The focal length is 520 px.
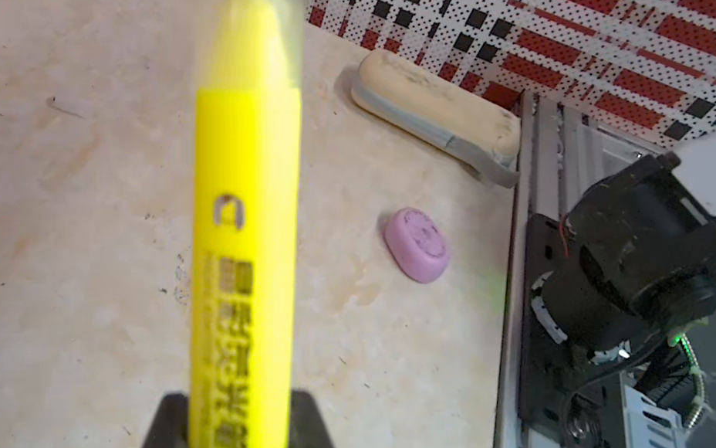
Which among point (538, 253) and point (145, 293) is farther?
point (538, 253)

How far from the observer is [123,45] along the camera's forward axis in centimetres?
50.5

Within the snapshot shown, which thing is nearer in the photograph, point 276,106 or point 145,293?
point 276,106

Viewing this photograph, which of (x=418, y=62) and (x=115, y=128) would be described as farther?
(x=418, y=62)

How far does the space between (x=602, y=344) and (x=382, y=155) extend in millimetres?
224

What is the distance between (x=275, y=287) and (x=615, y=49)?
0.685 m

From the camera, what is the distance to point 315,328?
1.329 ft

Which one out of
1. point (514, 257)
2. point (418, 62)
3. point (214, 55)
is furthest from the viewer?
point (418, 62)

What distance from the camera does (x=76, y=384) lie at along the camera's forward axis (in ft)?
1.036

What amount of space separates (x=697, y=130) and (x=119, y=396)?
0.686 metres

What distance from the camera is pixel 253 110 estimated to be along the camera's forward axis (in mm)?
61

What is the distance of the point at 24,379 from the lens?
0.304 meters

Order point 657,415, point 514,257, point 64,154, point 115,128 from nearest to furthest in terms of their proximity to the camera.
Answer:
1. point 64,154
2. point 115,128
3. point 657,415
4. point 514,257

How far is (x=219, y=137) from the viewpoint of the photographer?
0.062m

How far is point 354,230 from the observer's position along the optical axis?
472mm

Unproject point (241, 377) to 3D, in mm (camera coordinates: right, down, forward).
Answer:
(-16, 18, 70)

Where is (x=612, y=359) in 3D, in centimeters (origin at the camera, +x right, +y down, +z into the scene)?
(18.3, 8.9, 47.5)

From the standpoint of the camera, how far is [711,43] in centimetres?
63.4

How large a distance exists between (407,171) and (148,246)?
267mm

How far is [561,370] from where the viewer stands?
0.449 m

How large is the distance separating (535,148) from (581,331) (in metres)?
0.245

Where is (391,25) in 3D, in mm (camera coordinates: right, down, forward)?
(43, -247, 689)

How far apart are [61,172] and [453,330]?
0.337m
